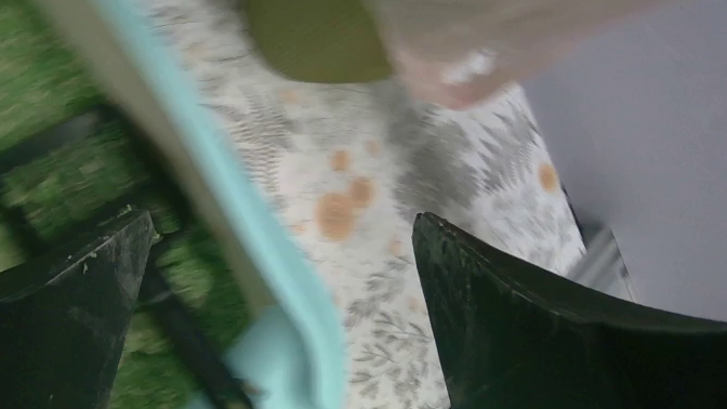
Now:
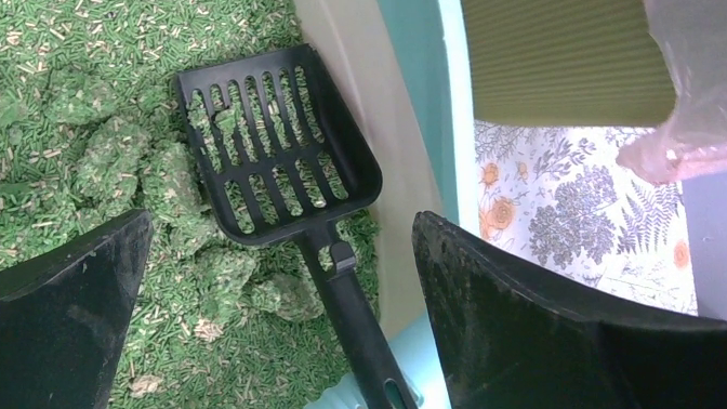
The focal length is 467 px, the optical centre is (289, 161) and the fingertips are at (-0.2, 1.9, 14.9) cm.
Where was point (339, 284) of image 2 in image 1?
[170, 313]
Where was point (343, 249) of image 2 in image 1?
[159, 283]
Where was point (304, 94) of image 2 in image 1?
[121, 145]
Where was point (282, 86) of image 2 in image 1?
[96, 144]
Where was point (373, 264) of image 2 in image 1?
[231, 277]
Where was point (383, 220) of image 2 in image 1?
[218, 238]
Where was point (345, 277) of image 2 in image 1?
[172, 306]
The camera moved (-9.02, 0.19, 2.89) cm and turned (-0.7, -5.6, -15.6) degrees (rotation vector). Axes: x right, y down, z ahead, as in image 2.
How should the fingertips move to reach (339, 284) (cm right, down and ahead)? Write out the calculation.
In image 1: (170, 313)
Lens distortion: small
With the camera's turn undone = (170, 313) rotated by (0.7, 5.6, 15.6) degrees = (183, 273)
Shift in x = 183 - 339 = -156 px
Pixels from centre = 183 - 289 = -106 px
Depth = (focal length * move right - pixels from centre * move ahead) / shift = (467 * (-9.02) - (-106) * 2.89) / (-156) = (-4212.34 - (-306.34)) / (-156) = -3906 / (-156) = 25.0 cm
Right of the camera = (x - centre x) * depth / focal length = (339 - 289) * 25.0 / 467 = 2.7 cm
Down from the camera = (y - centre y) * depth / focal length = (284 - 161) * 25.0 / 467 = 6.6 cm
From the fingertips = (right, down, depth) - fingertips = (2.7, 6.6, 25.0) - (-0.2, 1.9, 14.9) = (2.9, 4.7, 10.1) cm
Between the fingers? no
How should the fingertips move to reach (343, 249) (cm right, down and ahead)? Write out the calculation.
In image 1: (159, 283)
Lens distortion: small
With the camera's turn undone = (159, 283) rotated by (0.7, 5.6, 15.6) degrees = (181, 242)
Shift in x = 181 - 343 = -162 px
Pixels from centre = 181 - 289 = -108 px
Depth = (focal length * move right - pixels from centre * move ahead) / shift = (467 * (-9.02) - (-108) * 2.89) / (-162) = (-4212.34 - (-312.12)) / (-162) = -3900.22 / (-162) = 24.1 cm
Right of the camera = (x - centre x) * depth / focal length = (343 - 289) * 24.1 / 467 = 2.8 cm
Down from the camera = (y - centre y) * depth / focal length = (249 - 161) * 24.1 / 467 = 4.5 cm
From the fingertips = (right, down, depth) - fingertips = (2.8, 4.5, 24.1) - (-0.2, 1.9, 14.9) = (3.0, 2.6, 9.2) cm
Between the fingers? no
